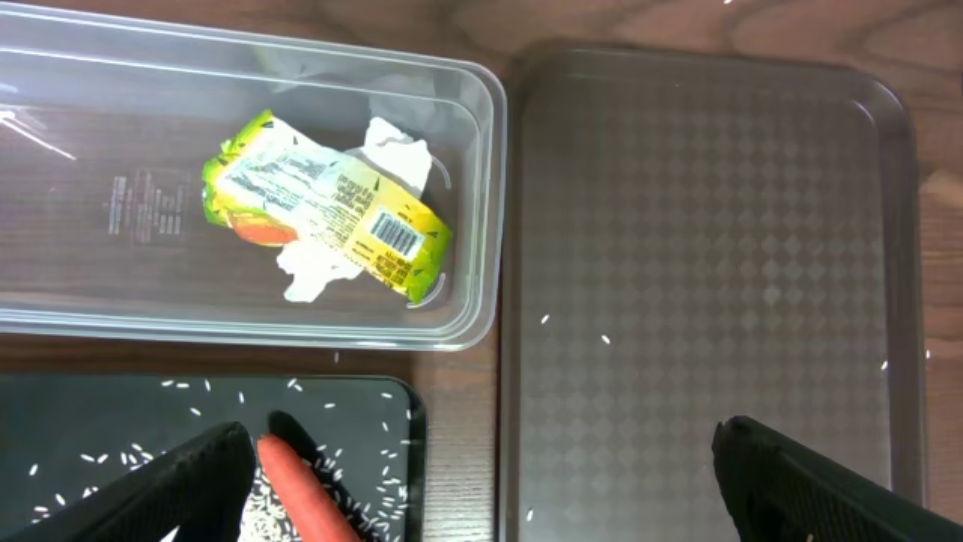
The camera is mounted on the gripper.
How far forward until the jaws are level with the black tray near (710, 301), in inches? -> 9
Say whether the arm needs to shift left or right to align with the white tissue near (393, 151). -> left
How far should you strafe to line up with the black tray near (710, 301), in inches? -> right by 6
How far ahead along the tool axis is the white tissue near (393, 151) from the TCP, in inches? -> 9
